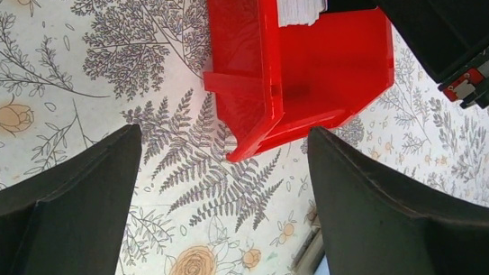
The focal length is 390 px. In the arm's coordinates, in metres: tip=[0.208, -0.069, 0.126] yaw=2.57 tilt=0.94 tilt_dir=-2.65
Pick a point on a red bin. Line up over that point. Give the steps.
Red bin: at (299, 76)
Where the gripper would land: (122, 101)
Offset right in the image ≈ 0.154 m
Offset up in the image ≈ 0.012 m
Image right, in the arm's axes = (cos(yaw), sin(yaw)) = (cos(2.57), sin(2.57)) = (-0.841, 0.541)
Image up, in the arm's axes = (-sin(yaw), cos(yaw)) = (-0.541, -0.841)
Move = offset right · image right + offset up · image up = 0.154 · (-0.841, 0.541) + 0.012 · (-0.541, -0.841) = (-0.136, 0.073) m
Target = tip + move = (0.208, -0.069) + (-0.136, 0.073) = (0.072, 0.004) m
Distance to move = √((-0.136)² + 0.073²) = 0.154 m
Lined up to begin with (within 0.02 m)? 0.154 ≥ 0.02, so no
